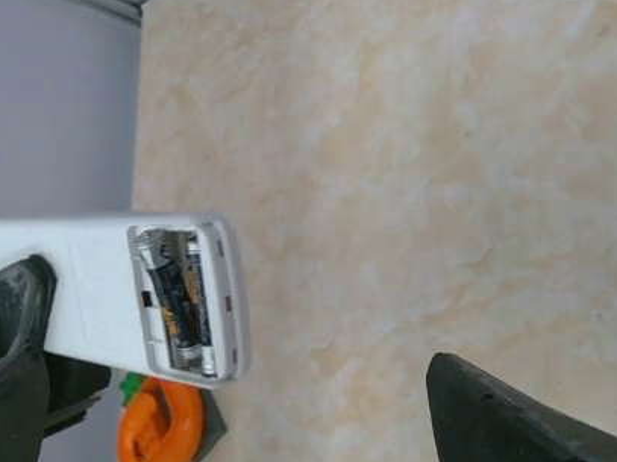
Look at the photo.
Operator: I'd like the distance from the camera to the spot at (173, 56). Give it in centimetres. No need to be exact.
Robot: around 78 centimetres
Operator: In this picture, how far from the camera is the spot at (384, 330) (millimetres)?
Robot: around 494 millimetres
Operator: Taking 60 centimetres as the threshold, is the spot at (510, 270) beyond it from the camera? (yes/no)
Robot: no
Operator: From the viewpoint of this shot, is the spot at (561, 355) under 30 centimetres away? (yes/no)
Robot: no
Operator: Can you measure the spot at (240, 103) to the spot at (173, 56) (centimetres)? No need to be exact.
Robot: around 16 centimetres
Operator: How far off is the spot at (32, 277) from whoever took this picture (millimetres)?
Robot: around 223 millimetres
